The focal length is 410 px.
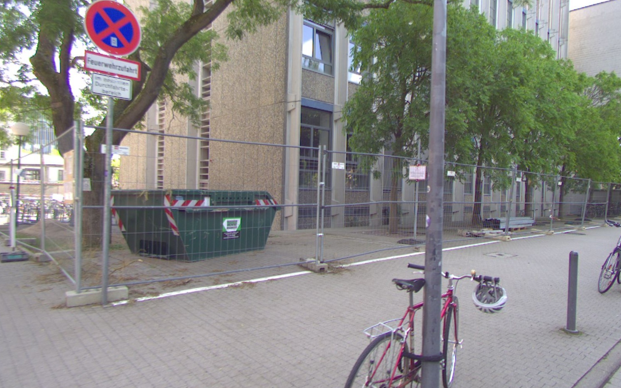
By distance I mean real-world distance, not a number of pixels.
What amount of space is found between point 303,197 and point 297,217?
1.29 m

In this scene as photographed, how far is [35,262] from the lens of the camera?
7467 millimetres

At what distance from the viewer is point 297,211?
16.5 m

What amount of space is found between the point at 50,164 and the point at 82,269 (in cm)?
7151

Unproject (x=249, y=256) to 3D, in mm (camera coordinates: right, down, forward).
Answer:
(-1131, 1126, 7700)

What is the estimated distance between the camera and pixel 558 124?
14.0 meters

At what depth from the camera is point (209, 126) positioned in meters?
21.4

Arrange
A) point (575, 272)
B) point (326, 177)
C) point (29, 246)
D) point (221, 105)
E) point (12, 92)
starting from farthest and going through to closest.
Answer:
1. point (221, 105)
2. point (12, 92)
3. point (29, 246)
4. point (575, 272)
5. point (326, 177)

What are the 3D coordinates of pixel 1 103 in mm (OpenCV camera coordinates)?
(-11421, -3236, 15511)

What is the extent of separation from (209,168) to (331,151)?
50.9 ft

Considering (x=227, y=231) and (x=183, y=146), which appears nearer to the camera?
(x=227, y=231)

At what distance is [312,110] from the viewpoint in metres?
18.6

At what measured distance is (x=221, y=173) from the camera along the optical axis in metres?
20.4

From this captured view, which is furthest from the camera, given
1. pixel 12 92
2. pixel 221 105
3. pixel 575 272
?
pixel 221 105

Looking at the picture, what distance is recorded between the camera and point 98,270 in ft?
21.1

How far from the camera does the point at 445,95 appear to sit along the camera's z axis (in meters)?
2.48

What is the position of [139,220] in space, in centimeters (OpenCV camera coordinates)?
(-300, 45, 732)

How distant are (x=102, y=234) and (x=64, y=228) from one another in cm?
546

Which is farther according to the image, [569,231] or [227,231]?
[569,231]

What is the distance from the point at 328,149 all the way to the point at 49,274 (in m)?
4.58

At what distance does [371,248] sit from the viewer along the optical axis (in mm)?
9007

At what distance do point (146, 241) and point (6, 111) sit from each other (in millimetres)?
14273

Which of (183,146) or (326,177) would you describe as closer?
(326,177)
